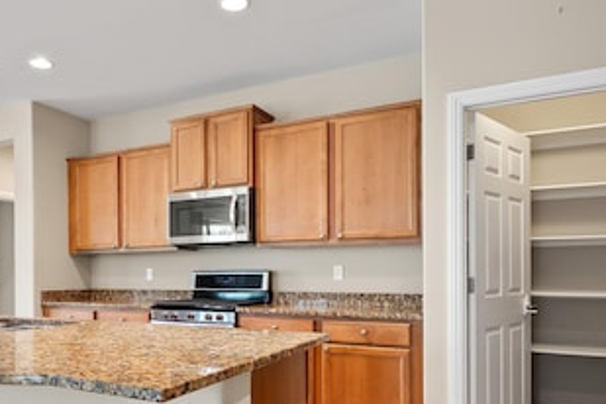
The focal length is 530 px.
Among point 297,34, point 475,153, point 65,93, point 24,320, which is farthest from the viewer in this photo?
point 65,93

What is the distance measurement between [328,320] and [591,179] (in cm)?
215

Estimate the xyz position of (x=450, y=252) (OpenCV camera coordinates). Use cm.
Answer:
(75, 29, 294)

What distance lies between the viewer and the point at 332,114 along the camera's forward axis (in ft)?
13.5

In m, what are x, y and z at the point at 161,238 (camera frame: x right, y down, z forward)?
(-1.25, 0.32, 4.45)

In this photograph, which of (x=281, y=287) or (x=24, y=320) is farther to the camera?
(x=281, y=287)

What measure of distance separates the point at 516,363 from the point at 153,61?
320 cm

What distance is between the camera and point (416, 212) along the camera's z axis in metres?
3.62

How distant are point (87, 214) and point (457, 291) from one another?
340 cm

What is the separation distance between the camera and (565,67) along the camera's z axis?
287 centimetres

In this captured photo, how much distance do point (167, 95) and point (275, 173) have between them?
4.35 feet

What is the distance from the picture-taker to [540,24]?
2955 mm

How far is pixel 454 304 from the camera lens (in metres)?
2.89

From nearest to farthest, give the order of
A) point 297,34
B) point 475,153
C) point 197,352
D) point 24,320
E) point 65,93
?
point 197,352 < point 24,320 < point 475,153 < point 297,34 < point 65,93

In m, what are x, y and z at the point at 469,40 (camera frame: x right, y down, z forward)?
(0.83, -0.82, 3.08)

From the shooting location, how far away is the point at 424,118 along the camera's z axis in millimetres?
3118

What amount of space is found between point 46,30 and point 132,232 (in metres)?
1.83

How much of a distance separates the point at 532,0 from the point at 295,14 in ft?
4.10

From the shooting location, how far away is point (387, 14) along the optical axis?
3487mm

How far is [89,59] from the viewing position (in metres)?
3.80

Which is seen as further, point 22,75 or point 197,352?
point 22,75

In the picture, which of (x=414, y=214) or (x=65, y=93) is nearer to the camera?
(x=414, y=214)

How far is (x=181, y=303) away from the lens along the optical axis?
3.95 m
